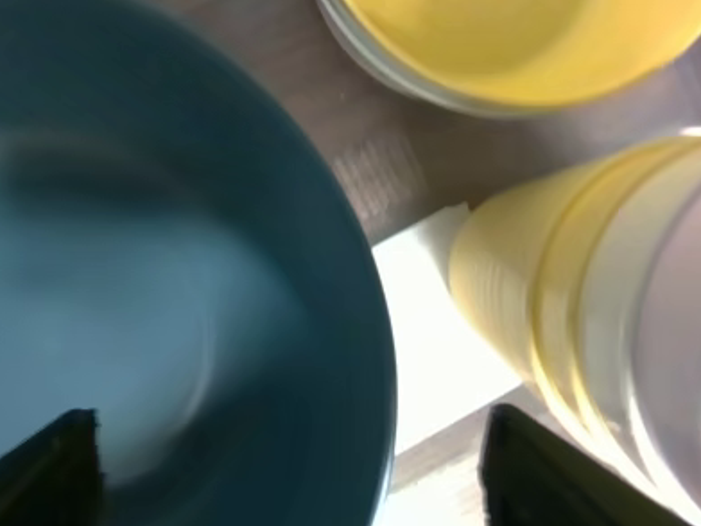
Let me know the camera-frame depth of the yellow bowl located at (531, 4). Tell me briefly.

Looks like 199 mm.

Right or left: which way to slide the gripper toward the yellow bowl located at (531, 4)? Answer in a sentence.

That's right.

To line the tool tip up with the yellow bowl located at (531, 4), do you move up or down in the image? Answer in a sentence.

Go up.

